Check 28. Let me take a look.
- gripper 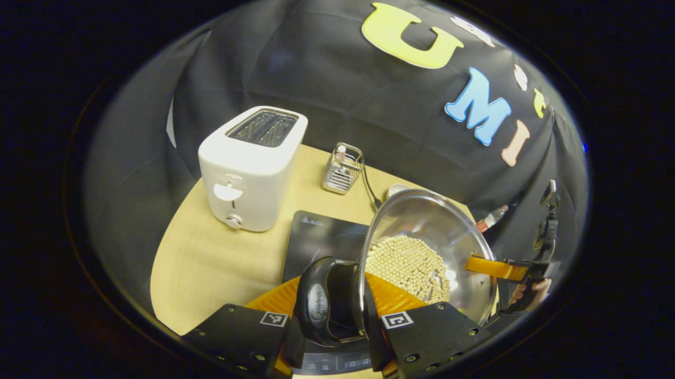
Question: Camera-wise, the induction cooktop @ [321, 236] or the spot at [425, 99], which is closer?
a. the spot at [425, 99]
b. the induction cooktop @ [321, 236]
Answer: b.

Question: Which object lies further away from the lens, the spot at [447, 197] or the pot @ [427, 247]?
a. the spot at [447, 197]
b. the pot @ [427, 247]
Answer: a.

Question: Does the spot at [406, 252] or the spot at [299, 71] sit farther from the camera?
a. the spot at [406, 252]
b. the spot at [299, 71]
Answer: b.

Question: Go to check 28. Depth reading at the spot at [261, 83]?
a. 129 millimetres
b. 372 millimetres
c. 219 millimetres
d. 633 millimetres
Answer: b.

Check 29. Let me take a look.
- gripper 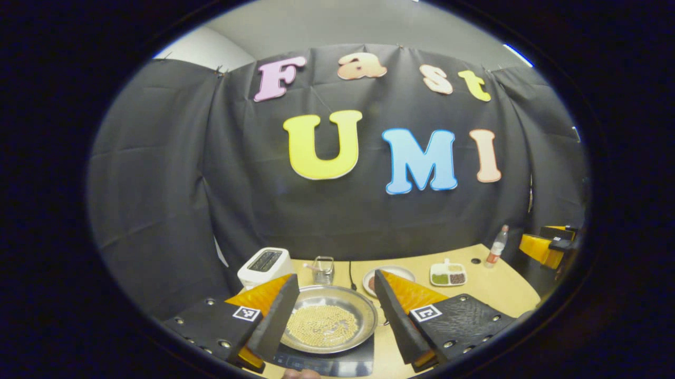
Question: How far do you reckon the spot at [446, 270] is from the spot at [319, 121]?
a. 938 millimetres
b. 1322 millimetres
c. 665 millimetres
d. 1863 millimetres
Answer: a.

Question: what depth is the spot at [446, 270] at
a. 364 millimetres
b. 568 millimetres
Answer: b.

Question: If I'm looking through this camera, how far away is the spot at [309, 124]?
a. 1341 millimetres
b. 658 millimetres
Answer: b.

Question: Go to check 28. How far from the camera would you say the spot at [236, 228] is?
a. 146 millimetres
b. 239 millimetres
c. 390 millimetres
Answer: b.

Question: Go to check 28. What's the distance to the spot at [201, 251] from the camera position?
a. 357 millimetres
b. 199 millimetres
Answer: b.

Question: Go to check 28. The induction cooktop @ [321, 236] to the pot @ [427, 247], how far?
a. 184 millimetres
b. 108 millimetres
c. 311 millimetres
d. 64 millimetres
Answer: a.

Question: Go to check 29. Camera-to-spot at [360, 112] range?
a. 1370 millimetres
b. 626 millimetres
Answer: b.

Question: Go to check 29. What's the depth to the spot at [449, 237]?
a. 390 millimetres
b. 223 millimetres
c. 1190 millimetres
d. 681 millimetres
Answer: d.

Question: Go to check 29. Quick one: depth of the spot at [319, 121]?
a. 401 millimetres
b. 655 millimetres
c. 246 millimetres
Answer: b.

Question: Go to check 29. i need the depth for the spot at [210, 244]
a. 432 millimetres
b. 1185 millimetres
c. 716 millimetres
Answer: c.

